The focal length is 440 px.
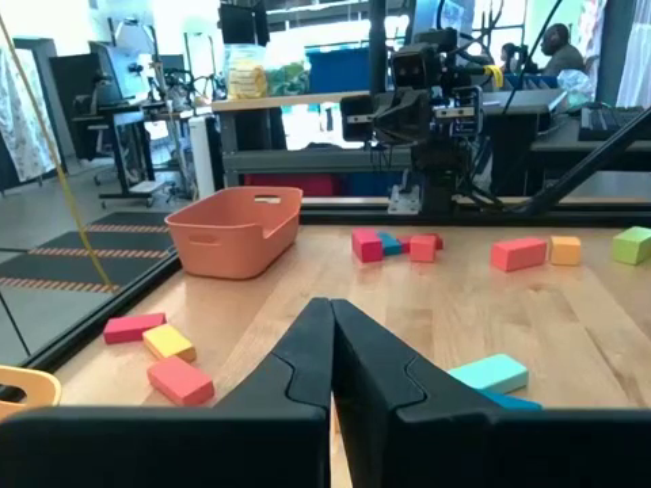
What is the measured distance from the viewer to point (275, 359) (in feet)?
0.239

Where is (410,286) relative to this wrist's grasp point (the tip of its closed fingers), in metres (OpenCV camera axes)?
(0.098, 0.031, 0.425)

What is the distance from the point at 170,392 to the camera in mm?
350

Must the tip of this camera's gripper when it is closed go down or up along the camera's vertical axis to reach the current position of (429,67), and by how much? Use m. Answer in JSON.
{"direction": "up", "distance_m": 0.243}

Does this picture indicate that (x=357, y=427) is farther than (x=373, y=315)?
No

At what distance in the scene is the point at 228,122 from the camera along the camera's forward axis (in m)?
2.530

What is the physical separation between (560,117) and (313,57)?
1.398 m

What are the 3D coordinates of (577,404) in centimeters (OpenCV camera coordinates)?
(18.7, 12.0, 34.0)

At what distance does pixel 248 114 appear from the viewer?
2.645 m

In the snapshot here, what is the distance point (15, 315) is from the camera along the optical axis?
7.243 ft

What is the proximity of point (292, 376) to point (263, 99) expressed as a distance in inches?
93.80

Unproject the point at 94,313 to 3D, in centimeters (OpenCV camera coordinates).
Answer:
(-25.5, 7.7, 46.4)

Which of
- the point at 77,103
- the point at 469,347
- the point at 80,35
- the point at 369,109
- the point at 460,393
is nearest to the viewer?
the point at 460,393

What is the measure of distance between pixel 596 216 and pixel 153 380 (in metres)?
0.665

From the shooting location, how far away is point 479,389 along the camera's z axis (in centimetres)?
33.9

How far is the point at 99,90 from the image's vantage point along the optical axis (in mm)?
3812

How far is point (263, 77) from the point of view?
7.726 feet

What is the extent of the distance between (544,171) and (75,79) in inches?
175.08

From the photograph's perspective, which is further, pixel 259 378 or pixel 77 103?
pixel 77 103

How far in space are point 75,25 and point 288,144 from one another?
3331 mm

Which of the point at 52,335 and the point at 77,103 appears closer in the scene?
the point at 52,335

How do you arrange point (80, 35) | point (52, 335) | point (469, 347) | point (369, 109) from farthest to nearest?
1. point (80, 35)
2. point (52, 335)
3. point (369, 109)
4. point (469, 347)

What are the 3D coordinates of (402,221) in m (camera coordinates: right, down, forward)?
(0.125, -0.037, 0.746)

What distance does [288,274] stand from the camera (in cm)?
58.6

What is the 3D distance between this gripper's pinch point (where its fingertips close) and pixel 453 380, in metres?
0.046

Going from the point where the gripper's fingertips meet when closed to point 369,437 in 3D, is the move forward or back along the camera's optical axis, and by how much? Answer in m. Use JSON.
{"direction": "back", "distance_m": 0.035}

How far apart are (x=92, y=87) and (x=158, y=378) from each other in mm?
4490
